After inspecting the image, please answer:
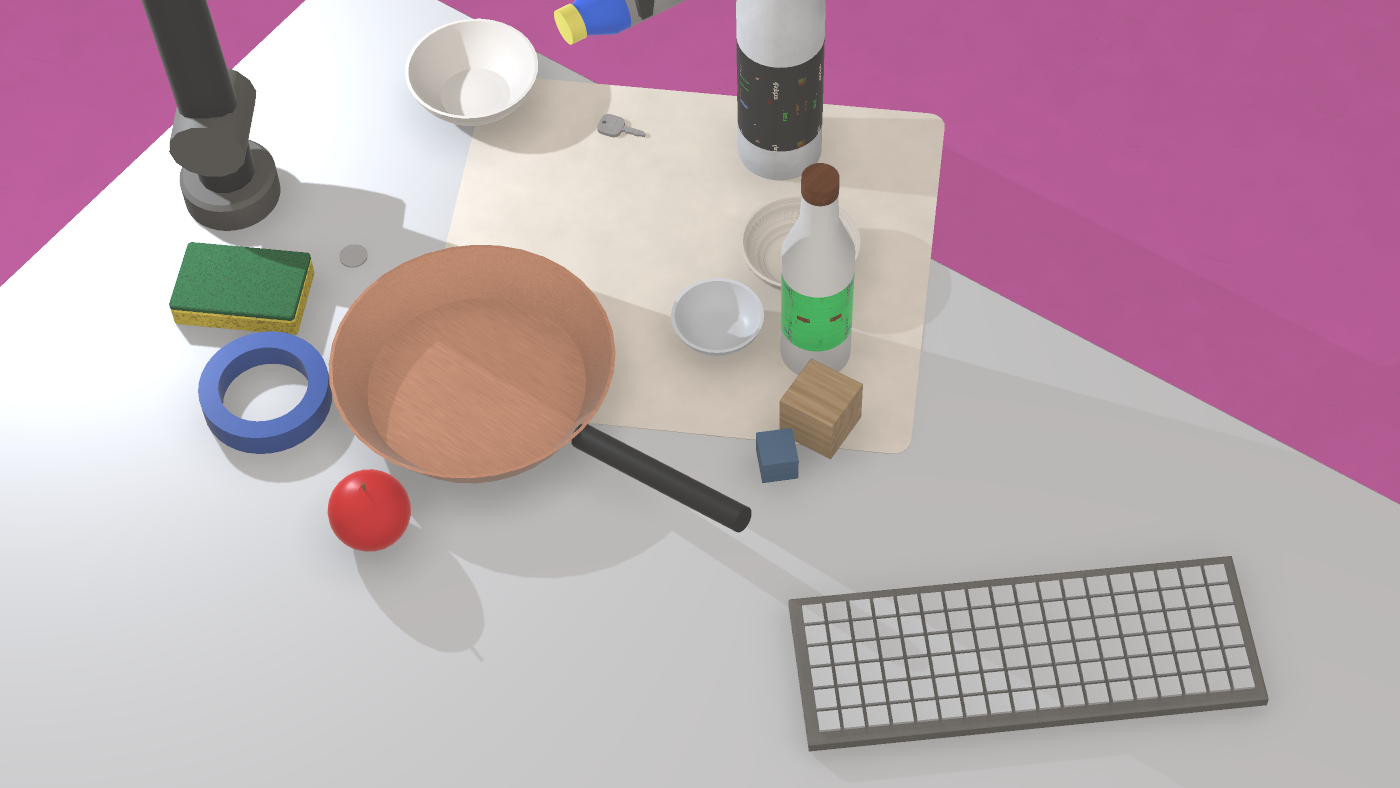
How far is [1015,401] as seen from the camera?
6.991 ft

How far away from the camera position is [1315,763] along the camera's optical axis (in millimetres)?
1934

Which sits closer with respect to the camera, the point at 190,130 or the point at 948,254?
the point at 190,130

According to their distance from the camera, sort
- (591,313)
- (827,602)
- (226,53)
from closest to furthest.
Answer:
(827,602) < (591,313) < (226,53)

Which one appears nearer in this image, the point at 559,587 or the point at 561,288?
the point at 559,587

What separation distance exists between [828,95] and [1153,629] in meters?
1.447

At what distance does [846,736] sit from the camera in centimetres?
194.0

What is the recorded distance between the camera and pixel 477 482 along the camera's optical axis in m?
2.088

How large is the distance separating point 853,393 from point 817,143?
290 mm

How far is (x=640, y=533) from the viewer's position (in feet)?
6.773

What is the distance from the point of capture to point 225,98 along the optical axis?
7.048ft

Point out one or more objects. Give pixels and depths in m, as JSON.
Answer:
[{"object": "block", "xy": [821, 408], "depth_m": 2.069}]

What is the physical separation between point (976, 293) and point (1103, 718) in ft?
1.390

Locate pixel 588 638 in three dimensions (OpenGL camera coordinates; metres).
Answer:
(-0.089, -0.194, -2.010)

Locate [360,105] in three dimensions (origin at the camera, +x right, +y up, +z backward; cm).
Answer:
(-31.4, 26.7, -233.5)

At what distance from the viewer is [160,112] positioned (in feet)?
10.848

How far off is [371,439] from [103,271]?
1.073 ft

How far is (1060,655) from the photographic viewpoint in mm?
1973
